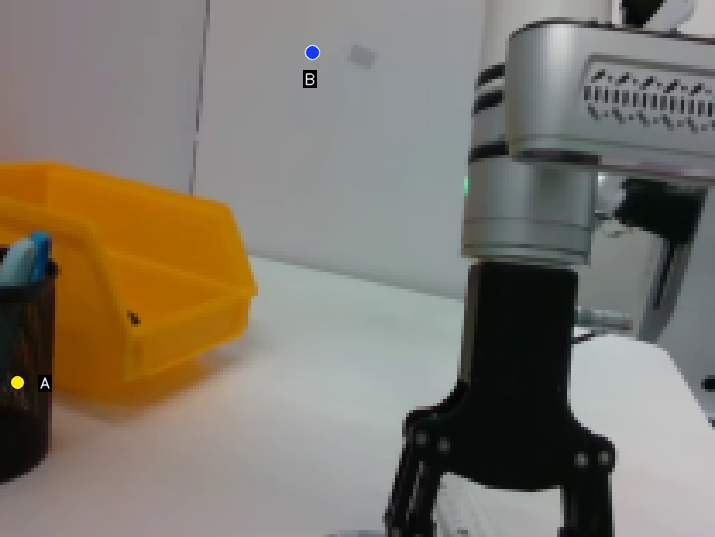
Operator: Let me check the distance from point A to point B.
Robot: 579 mm
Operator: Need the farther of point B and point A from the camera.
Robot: Point B
